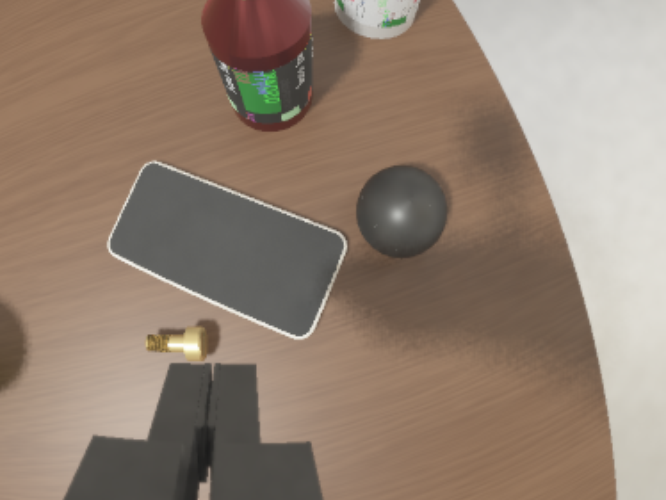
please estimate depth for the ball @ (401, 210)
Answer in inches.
9.4 in.

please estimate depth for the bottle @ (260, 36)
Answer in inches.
7.7 in.

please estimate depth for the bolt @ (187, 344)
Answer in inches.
10.0 in.

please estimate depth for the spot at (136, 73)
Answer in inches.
11.9 in.

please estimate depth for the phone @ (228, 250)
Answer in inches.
11.0 in.

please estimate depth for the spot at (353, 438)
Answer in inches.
10.8 in.

